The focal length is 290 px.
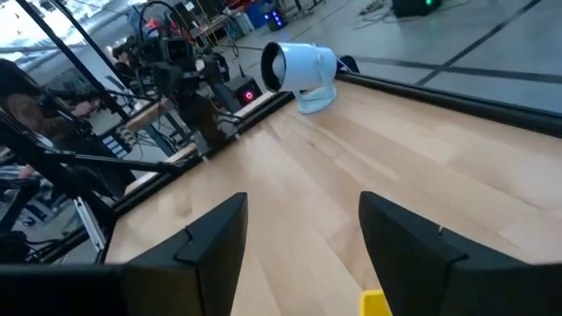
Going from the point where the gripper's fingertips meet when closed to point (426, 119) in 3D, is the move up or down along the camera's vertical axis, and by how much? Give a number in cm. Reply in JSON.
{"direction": "up", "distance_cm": 8.0}

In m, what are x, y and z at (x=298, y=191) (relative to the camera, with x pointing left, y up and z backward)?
(-0.031, -0.059, -0.490)

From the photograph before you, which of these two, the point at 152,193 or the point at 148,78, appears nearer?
the point at 148,78

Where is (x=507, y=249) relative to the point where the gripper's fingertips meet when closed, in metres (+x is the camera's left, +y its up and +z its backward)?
(-0.205, -0.069, -0.159)

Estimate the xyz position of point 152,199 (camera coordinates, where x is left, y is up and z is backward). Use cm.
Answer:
(34.1, -11.4, -76.0)

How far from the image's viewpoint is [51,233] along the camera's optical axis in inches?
119.50

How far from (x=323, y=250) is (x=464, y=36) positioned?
2.724m

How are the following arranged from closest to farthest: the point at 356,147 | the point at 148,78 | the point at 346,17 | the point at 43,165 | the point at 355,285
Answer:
the point at 355,285 < the point at 356,147 < the point at 148,78 < the point at 43,165 < the point at 346,17

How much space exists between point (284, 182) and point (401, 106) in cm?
26.0

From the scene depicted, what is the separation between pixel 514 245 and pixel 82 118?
8.038 ft

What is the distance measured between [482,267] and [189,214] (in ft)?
1.991

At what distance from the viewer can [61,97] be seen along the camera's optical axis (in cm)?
205.1

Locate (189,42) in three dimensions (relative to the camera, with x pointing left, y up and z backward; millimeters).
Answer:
(193, 244, -605)

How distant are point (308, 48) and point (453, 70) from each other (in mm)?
1897

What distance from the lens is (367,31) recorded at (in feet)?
11.937

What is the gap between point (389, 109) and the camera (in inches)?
21.40

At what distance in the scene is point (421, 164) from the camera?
0.400 m

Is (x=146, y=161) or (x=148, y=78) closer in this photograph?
(x=148, y=78)

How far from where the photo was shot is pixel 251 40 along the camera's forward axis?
5741 mm

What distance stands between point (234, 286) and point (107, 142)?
2198 millimetres

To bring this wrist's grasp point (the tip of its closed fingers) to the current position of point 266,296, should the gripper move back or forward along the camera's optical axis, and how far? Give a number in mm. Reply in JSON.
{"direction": "forward", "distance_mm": 251}

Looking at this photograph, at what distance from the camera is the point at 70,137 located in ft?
6.578

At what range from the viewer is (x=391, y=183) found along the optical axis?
40.1 cm

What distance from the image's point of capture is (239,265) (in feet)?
0.303

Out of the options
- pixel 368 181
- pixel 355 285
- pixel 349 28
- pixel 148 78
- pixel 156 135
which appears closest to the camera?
pixel 355 285

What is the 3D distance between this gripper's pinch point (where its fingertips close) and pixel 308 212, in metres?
0.337

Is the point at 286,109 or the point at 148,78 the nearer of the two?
the point at 148,78
